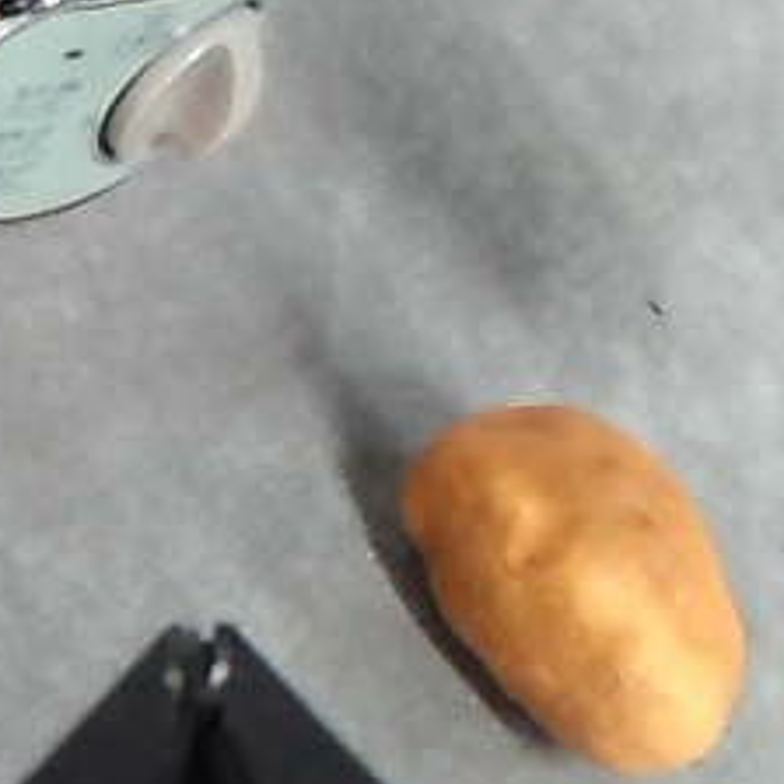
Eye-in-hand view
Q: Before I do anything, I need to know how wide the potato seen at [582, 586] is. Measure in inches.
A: 2.6 in
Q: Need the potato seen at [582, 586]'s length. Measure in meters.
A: 0.095 m
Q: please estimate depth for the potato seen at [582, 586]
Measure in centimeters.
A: 36.0 cm
